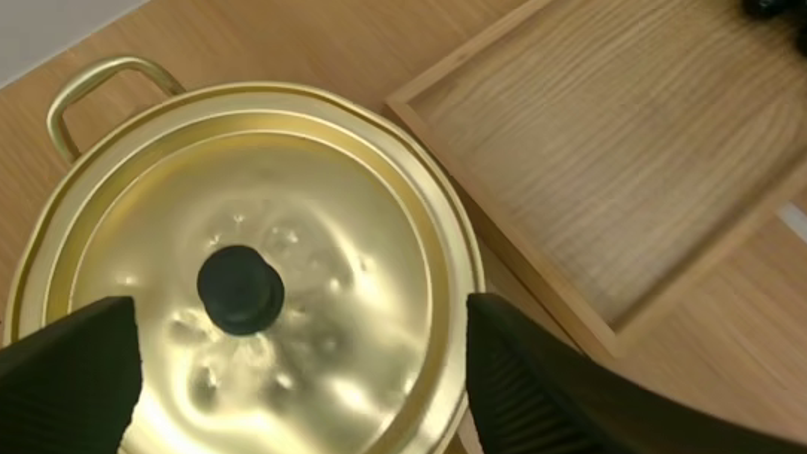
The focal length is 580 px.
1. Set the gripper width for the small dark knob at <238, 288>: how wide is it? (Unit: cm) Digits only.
2.5
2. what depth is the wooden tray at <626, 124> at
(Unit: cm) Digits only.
30.2
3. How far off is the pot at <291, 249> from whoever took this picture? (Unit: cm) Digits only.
21.2
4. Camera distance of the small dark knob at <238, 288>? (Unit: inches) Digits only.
7.1
